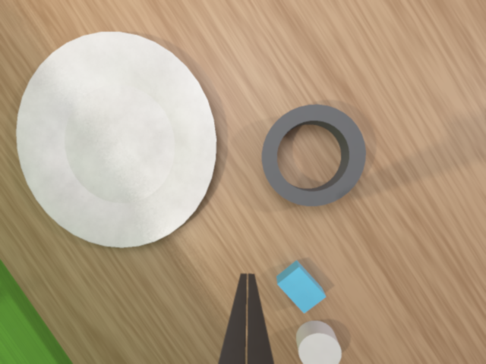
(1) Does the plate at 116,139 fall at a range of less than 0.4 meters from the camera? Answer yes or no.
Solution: Yes.
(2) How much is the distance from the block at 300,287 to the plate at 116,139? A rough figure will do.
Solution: ~29 centimeters
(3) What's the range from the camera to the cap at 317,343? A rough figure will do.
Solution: It's 25 centimeters away.
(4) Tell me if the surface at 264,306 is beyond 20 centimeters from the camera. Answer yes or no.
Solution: Yes.
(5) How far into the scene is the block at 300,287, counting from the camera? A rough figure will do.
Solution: The block at 300,287 sits about 25 centimeters away.
